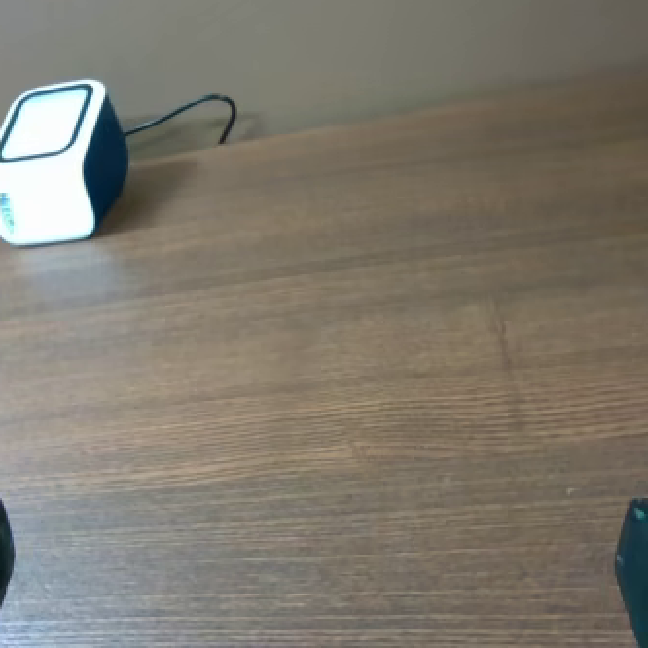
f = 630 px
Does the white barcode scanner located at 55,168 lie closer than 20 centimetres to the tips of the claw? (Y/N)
N
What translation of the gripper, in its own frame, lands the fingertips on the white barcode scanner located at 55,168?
19.6 centimetres to the left / 3.7 centimetres down / 39.1 centimetres forward
